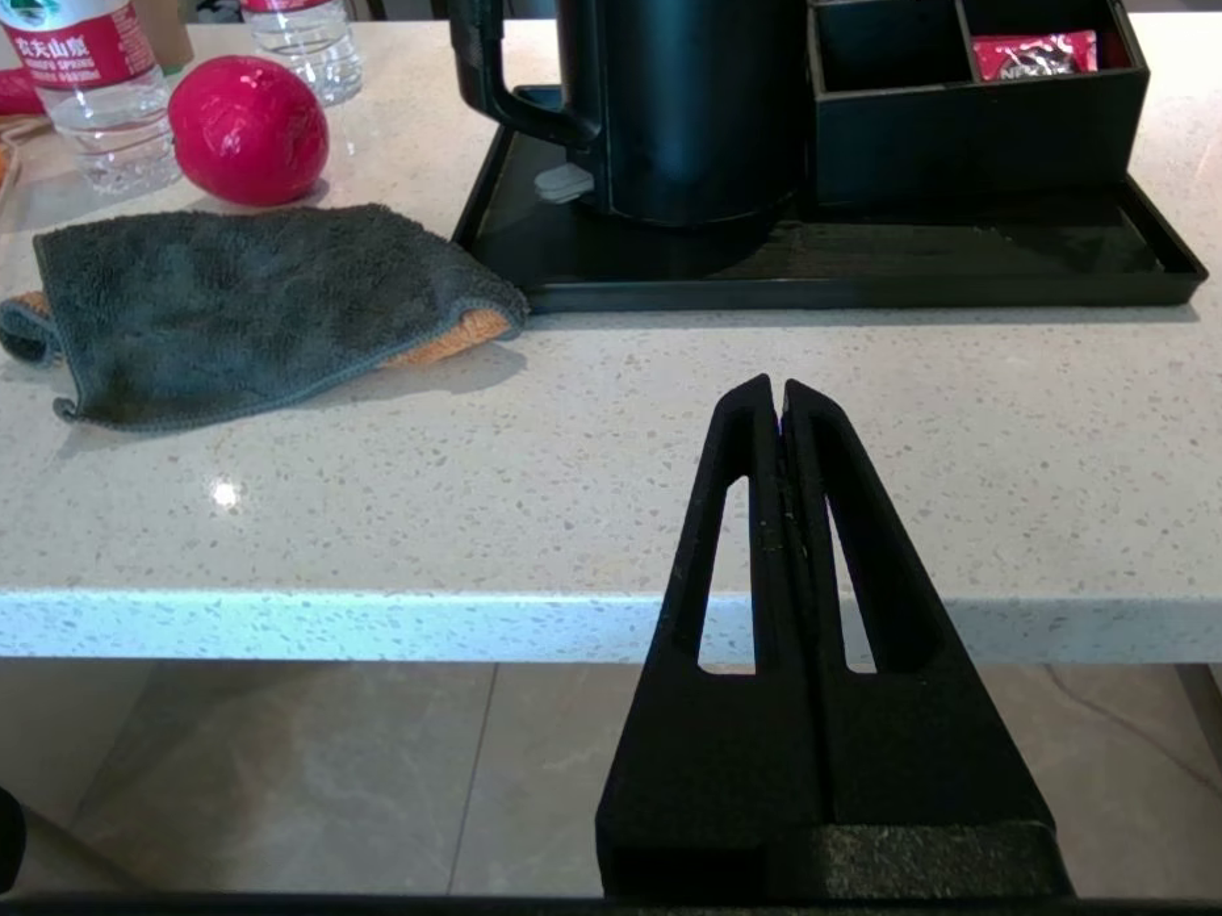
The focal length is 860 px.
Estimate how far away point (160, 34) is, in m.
0.606
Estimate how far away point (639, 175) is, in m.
0.446
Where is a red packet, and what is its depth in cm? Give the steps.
Pixel: (1015, 57)
Edge pixels: (977, 59), (1097, 52)
Apparent size = √((1097 - 977)² + (59 - 52)²) = 120 px
Actual size ≈ 6.4 cm
Depth = focal length × actual size / apparent size = 860 × 6.4 / 120 = 45.9 cm
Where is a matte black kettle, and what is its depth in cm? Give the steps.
Pixel: (682, 118)
Edge pixels: (464, 97), (807, 97)
Apparent size = 807 - 464 = 343 px
Actual size ≈ 17.6 cm
Depth = focal length × actual size / apparent size = 860 × 17.6 / 343 = 44.1 cm
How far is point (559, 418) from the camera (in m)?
0.364
